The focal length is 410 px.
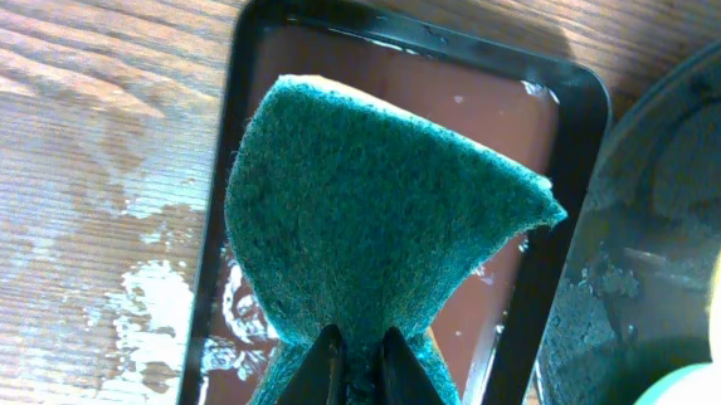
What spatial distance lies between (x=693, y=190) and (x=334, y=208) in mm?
285

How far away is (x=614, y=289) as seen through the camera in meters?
0.271

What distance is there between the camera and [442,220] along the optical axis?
9.1 centimetres

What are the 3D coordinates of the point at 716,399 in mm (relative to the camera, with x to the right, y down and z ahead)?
(247, 137, 281)

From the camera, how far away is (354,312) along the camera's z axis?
91 millimetres

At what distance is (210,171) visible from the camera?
0.221 meters

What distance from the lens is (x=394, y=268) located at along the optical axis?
91 mm

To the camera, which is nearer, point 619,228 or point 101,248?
point 101,248

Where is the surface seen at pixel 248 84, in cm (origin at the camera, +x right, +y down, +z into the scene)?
(-5.7, -6.0, 20.7)

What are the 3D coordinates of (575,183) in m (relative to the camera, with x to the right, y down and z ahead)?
(0.116, -0.010, 0.219)

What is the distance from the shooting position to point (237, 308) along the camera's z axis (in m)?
0.229

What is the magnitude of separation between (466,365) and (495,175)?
0.203m

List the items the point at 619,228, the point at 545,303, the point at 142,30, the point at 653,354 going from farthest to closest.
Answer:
the point at 653,354 → the point at 619,228 → the point at 545,303 → the point at 142,30

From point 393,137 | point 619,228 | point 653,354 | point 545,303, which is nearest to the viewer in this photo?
point 393,137

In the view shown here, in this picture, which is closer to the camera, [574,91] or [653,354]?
[574,91]

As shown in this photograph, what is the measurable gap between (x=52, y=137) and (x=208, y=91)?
0.267ft

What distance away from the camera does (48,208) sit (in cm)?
21.1

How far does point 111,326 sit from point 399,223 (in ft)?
0.695

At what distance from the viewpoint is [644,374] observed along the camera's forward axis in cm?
28.6

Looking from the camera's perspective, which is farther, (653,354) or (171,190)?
(653,354)

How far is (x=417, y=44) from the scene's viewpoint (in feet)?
0.703

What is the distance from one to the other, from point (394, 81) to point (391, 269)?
154mm

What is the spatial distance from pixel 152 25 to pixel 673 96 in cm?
30.1
